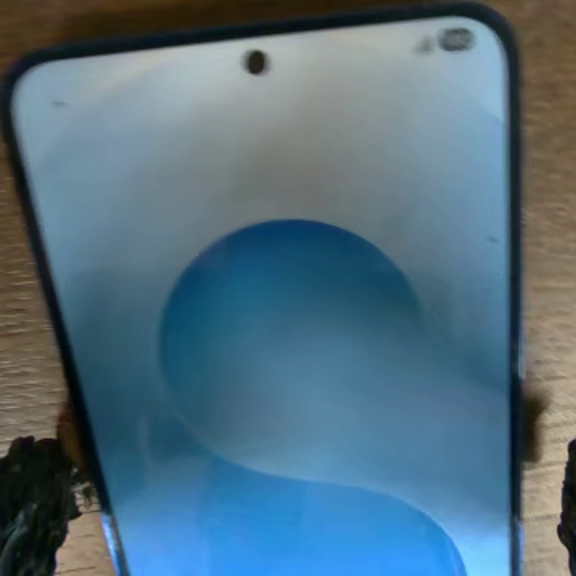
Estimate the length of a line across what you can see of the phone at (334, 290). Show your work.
Real size ~ 7.6 cm
Edges: (45, 293), (519, 289)
Size in the image = sqrt((519 - 45)**2 + (293 - 289)**2) = 474 px
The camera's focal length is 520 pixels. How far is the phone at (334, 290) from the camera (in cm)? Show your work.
Distance = focal length * real size / size in the image = 520 * 7.6 / 474 = 8.3 cm
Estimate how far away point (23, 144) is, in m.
0.076
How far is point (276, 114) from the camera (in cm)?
7.6
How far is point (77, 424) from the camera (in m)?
0.089
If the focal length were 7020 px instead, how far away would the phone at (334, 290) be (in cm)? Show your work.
Distance = focal length * real size / size in the image = 7020 * 7.6 / 474 = 112.6 cm
